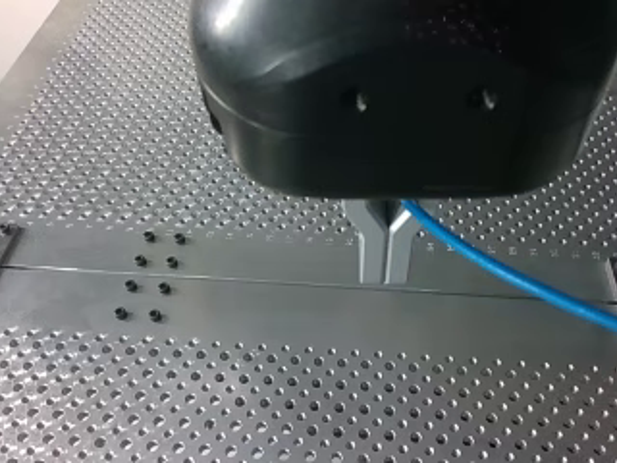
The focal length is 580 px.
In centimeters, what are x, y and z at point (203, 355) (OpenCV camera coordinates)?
(-8.9, 10.6, 50.1)

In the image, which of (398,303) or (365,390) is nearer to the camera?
(365,390)

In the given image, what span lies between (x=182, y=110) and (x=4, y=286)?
0.287 m

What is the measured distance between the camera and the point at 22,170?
65.5 cm

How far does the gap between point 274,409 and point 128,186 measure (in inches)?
11.98

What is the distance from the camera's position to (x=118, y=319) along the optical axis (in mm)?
524

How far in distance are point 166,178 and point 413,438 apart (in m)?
0.374

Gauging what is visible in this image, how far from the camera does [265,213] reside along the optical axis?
606 mm

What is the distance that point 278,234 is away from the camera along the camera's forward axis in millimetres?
585

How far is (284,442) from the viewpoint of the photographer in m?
0.444

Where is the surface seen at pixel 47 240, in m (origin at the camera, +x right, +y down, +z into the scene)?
(-0.254, 0.009, 0.588)

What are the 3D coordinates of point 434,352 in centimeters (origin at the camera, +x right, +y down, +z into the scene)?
(10.8, 10.3, 49.2)

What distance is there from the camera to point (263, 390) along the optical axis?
47.4 cm

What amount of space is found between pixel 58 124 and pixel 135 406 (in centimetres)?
38.7

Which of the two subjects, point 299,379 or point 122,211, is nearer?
point 299,379

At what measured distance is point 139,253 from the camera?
1.881 ft

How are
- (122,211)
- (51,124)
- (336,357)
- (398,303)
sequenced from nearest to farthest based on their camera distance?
(336,357), (398,303), (122,211), (51,124)

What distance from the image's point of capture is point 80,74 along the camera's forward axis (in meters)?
0.774

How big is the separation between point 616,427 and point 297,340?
0.866ft

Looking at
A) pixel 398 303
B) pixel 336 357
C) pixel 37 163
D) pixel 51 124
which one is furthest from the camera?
pixel 51 124

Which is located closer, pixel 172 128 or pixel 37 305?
pixel 37 305

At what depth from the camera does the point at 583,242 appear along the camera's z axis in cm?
56.9

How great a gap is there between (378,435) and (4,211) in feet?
1.433
